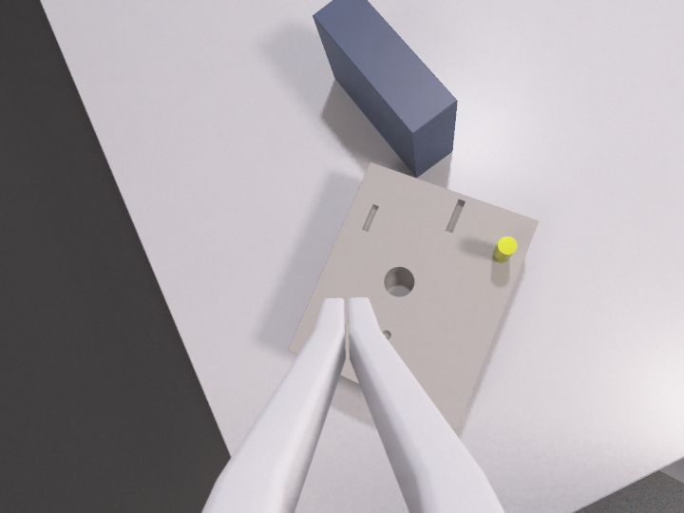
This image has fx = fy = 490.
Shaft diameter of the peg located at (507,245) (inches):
0.6
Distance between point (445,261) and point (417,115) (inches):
5.2
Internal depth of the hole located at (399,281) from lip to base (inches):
1.0
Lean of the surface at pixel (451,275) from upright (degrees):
90
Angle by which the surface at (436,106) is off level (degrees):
1
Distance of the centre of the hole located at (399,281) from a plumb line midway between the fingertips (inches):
2.1
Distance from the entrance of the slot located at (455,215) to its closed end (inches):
0.3
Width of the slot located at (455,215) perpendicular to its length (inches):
0.3
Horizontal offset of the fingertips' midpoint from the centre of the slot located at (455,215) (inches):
4.9
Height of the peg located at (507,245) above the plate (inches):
1.5
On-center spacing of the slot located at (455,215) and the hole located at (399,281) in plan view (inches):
3.1
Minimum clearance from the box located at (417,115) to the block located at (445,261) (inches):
0.9
